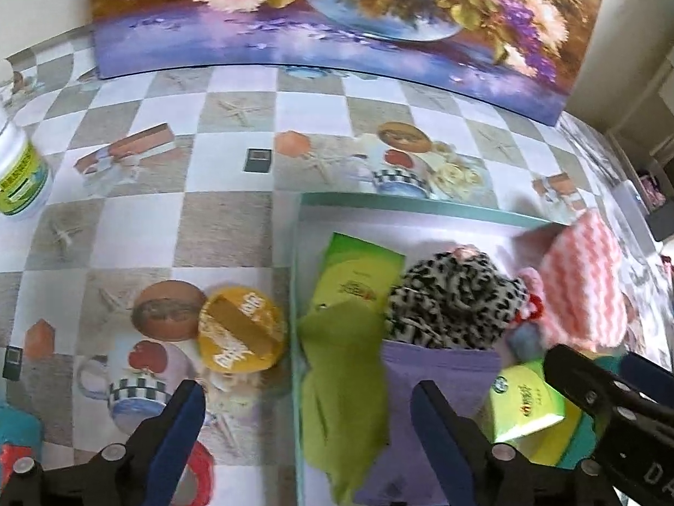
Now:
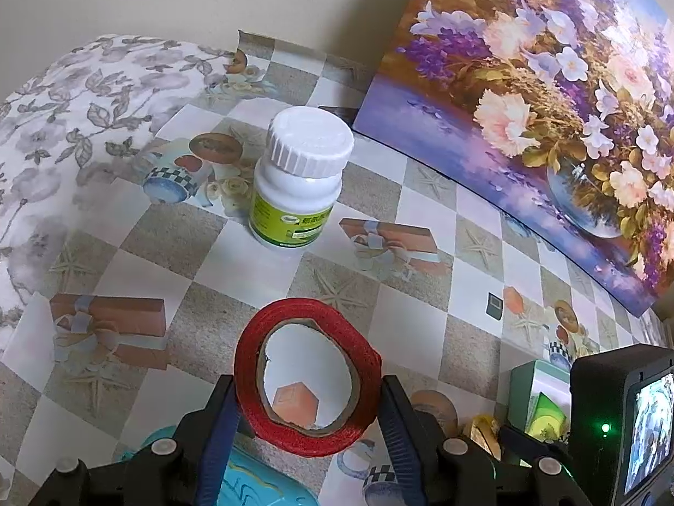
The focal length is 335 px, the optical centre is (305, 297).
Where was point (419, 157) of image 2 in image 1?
[166, 65]
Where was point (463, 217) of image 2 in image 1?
[217, 92]
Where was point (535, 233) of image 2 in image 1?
[336, 70]
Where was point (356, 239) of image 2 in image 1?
[87, 171]
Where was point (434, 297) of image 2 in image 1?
[164, 183]
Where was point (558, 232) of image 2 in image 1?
[368, 55]
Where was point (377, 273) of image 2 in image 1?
[103, 190]
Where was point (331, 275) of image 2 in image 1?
[61, 214]
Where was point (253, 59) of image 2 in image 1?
[26, 72]
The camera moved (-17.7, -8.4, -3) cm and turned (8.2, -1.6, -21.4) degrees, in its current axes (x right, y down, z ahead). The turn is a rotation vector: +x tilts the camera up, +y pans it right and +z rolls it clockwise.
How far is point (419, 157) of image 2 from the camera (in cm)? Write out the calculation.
In image 1: (166, 65)
Lens distortion: too large to triangulate
Depth ≈ 34.0 cm
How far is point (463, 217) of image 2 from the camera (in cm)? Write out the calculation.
In image 1: (217, 92)
Lens distortion: too large to triangulate
Depth ≈ 32.5 cm
